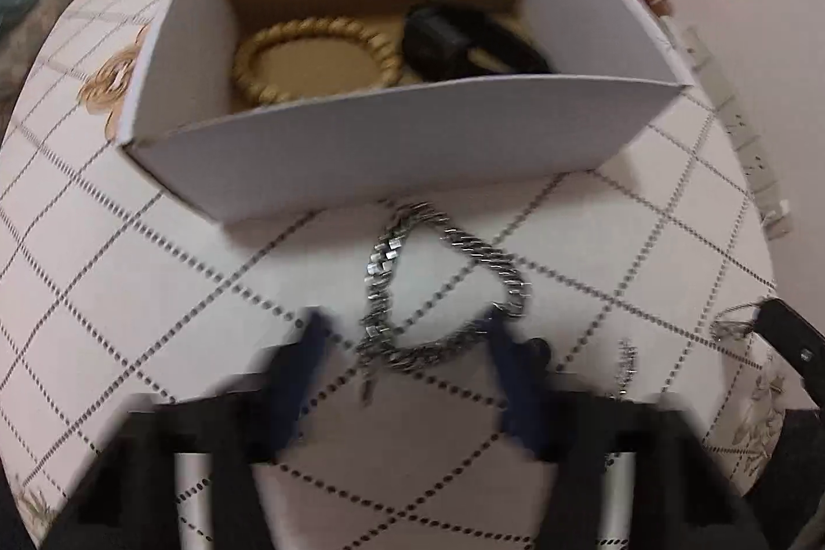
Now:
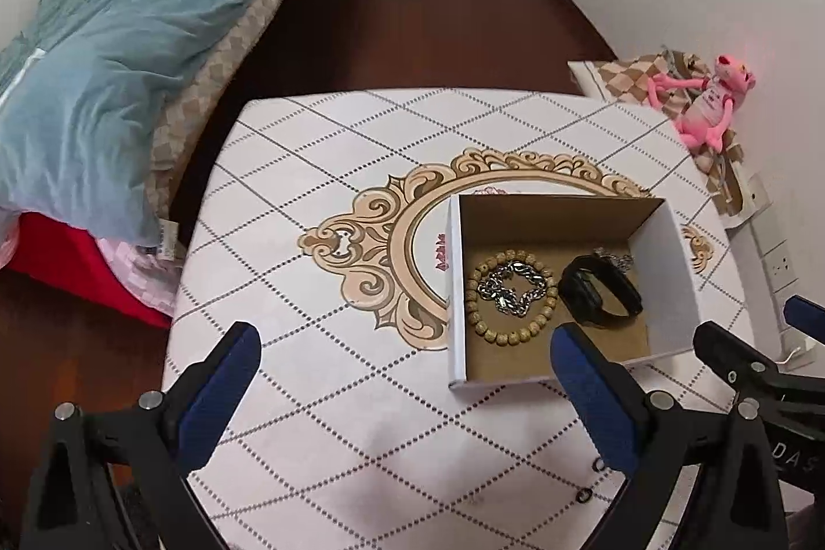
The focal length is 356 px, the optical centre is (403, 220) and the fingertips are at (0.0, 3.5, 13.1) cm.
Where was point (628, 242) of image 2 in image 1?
[514, 8]
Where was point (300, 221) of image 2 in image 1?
[84, 74]
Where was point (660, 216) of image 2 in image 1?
out of view
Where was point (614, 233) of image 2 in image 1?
out of view
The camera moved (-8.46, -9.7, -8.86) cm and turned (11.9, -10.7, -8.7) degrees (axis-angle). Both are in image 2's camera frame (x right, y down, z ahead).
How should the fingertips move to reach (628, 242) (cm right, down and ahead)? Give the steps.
Match in image 1: (514, 8)
Lens distortion: too large to triangulate
Depth ≈ 27.5 cm
Right of the camera ≈ 20.4 cm
Down from the camera ≈ 1.9 cm
Offset = (right, down, depth) - fingertips = (20.4, 1.9, 27.5) - (0.0, 3.5, 13.1) = (20.4, -1.6, 14.4) cm
Between the fingers? no
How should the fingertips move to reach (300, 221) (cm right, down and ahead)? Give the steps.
Match in image 1: (84, 74)
Lens distortion: too large to triangulate
Depth ≈ 30.7 cm
Right of the camera ≈ -9.1 cm
Down from the camera ≈ 0.1 cm
Offset = (right, down, depth) - fingertips = (-9.1, 0.1, 30.7) - (0.0, 3.5, 13.1) = (-9.1, -3.4, 17.6) cm
Between the fingers? no
